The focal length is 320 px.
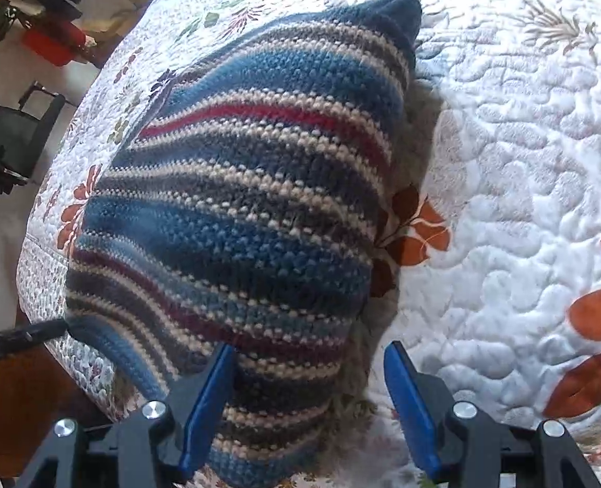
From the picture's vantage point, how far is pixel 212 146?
145 millimetres

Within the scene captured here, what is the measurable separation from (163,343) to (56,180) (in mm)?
609

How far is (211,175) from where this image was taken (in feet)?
0.46

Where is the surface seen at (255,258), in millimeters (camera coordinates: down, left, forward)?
(6, 18, 127)

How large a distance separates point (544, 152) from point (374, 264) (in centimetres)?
12.7

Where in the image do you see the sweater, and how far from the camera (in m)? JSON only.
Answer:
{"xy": [256, 179], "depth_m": 0.131}

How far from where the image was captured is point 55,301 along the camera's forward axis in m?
0.38

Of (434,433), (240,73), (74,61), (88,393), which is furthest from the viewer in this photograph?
(74,61)

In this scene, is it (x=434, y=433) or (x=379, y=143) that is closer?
(x=434, y=433)

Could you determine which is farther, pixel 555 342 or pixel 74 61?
pixel 74 61

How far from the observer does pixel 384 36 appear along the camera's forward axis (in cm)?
14.1

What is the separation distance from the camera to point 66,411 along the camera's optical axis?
30.1 cm

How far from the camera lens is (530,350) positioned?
12.4cm

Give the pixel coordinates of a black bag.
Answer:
[6, 137]

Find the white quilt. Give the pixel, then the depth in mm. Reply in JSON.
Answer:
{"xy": [543, 163], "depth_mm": 140}

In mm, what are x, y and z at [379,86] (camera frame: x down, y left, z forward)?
(-77, -37, 138)

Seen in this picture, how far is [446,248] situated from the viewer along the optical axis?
0.16 m

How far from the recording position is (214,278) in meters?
0.13

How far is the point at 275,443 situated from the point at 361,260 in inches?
3.75

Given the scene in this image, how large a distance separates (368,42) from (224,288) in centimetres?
14.0
